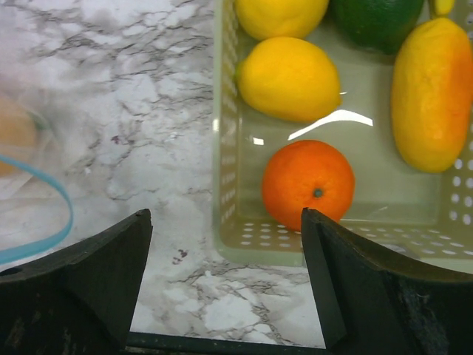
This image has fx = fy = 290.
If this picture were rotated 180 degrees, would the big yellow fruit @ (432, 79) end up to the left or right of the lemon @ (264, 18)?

Left

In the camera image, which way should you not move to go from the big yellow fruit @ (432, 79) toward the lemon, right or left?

Right

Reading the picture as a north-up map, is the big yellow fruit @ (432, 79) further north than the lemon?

No

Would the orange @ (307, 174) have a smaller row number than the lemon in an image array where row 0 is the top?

No

